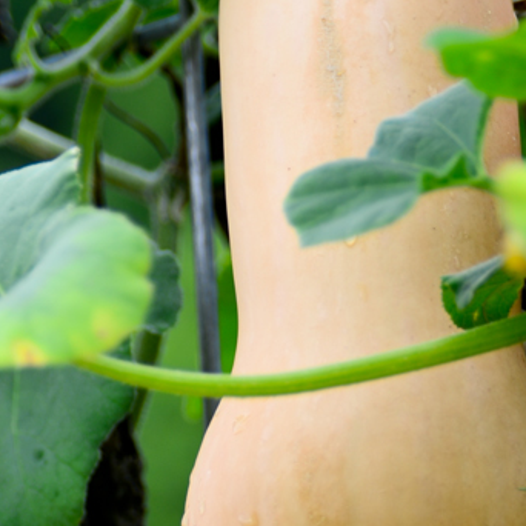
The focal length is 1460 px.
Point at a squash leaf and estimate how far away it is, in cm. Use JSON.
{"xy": [394, 169], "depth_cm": 37.5}
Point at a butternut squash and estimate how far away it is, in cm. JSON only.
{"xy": [411, 451], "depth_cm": 45.1}
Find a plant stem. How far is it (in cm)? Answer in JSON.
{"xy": [343, 368], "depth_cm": 38.9}
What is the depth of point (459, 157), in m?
0.372
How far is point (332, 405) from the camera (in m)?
0.463
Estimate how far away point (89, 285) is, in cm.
32.9
